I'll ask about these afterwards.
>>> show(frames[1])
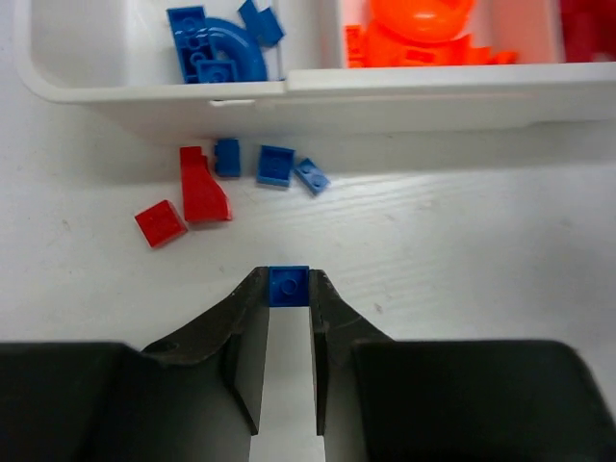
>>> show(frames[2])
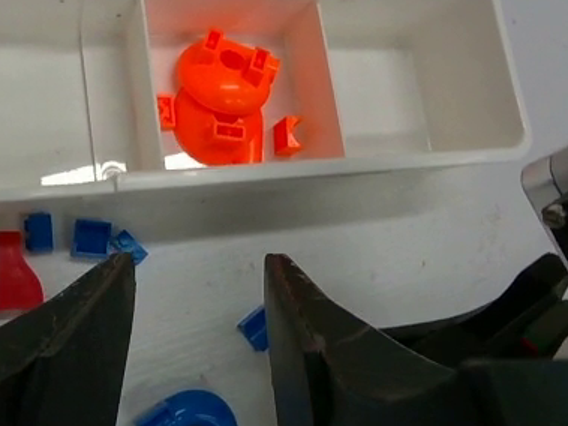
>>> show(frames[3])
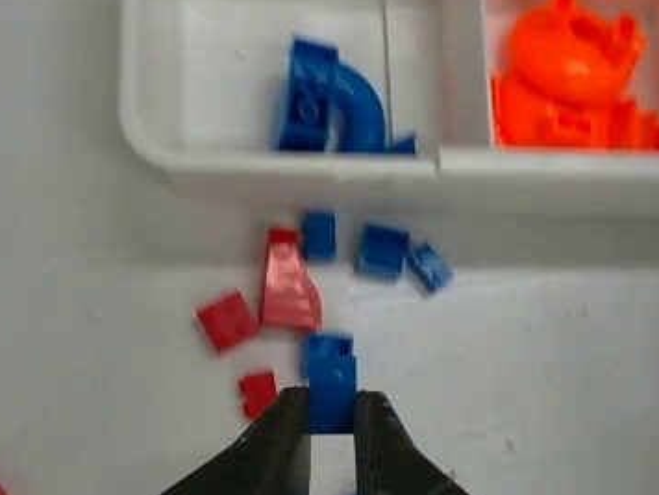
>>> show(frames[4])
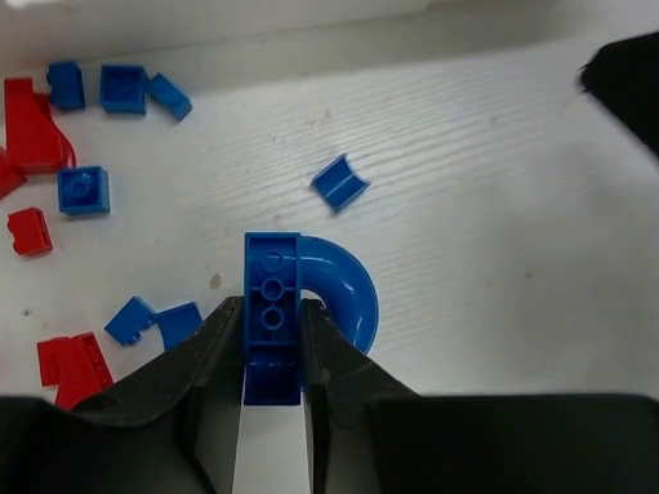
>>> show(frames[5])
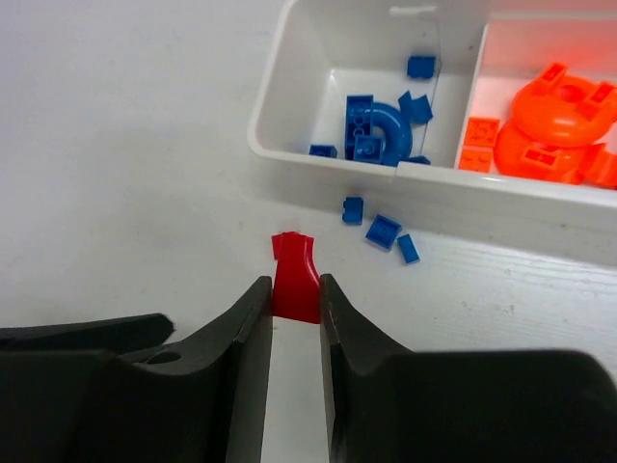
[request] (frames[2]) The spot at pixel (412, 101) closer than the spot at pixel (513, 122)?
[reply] no
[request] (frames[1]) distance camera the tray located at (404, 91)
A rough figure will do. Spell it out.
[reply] thirteen centimetres
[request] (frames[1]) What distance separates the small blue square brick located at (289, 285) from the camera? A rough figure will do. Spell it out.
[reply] fifteen centimetres
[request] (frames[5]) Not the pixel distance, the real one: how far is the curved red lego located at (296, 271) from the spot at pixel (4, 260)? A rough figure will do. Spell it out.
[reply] thirty-three centimetres
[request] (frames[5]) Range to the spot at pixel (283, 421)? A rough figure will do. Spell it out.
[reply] twenty-three centimetres
